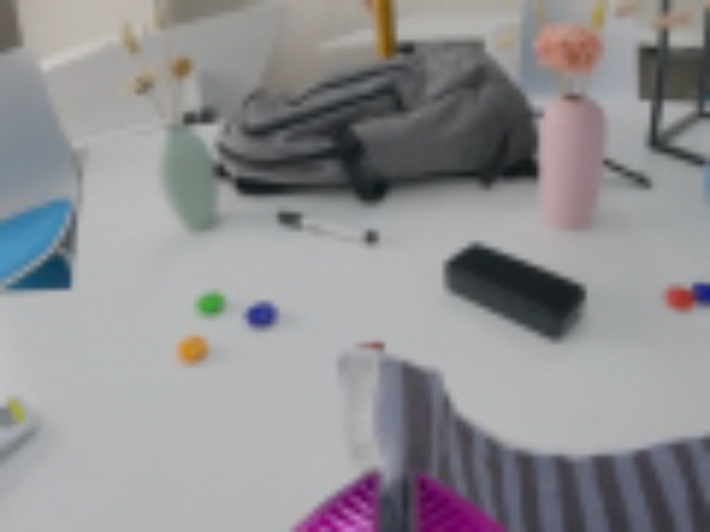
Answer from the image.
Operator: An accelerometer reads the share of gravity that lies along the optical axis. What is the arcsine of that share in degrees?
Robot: 32
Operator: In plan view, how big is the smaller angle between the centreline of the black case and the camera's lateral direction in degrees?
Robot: 47
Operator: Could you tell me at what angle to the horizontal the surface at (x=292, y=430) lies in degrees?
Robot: 0
